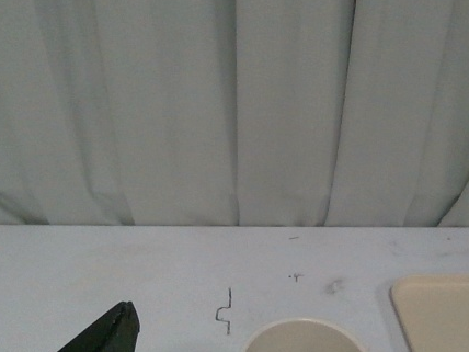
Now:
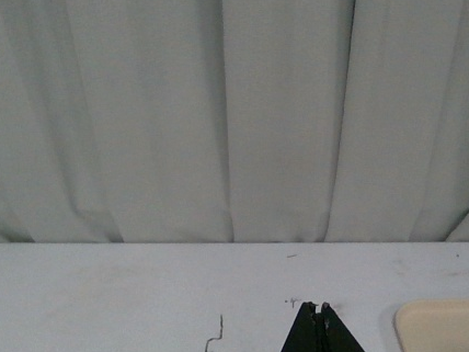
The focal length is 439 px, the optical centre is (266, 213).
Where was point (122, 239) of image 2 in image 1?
[133, 222]
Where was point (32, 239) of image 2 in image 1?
[47, 221]
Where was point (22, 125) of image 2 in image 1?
[47, 109]
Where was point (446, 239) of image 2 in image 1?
[438, 224]
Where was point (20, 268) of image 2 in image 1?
[37, 246]
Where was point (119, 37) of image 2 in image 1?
[141, 28]
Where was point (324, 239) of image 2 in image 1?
[324, 223]
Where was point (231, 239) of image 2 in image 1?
[237, 222]
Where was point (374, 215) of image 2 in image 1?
[371, 200]
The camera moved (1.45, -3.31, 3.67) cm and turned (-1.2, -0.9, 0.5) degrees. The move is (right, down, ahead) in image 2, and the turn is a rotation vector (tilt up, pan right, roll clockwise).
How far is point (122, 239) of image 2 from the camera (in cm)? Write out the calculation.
In image 1: (133, 222)
Lens distortion: small
Corrected for the turn = (133, 222) rotated by (1.2, 0.9, -0.5) degrees = (141, 214)
Parallax in y = 214 − 239 = -25 px
Pixels from centre = 214 − 213 = 1 px
Depth = (focal length × move down − pixels from centre × move ahead) / parallax = (439 × (-3.31) − 1 × 3.67) / (-25) = (-1453.09 − 3.67) / (-25) = -1456.76 / (-25) = 58.3 cm
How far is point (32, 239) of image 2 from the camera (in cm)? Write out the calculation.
In image 1: (47, 221)
Lens distortion: small
Corrected for the turn = (47, 221) rotated by (1.2, 0.9, -0.5) degrees = (56, 214)
Parallax in y = 214 − 239 = -25 px
Pixels from centre = 214 − 213 = 1 px
Depth = (focal length × move down − pixels from centre × move ahead) / parallax = (439 × (-3.31) − 1 × 3.67) / (-25) = (-1453.09 − 3.67) / (-25) = -1456.76 / (-25) = 58.3 cm
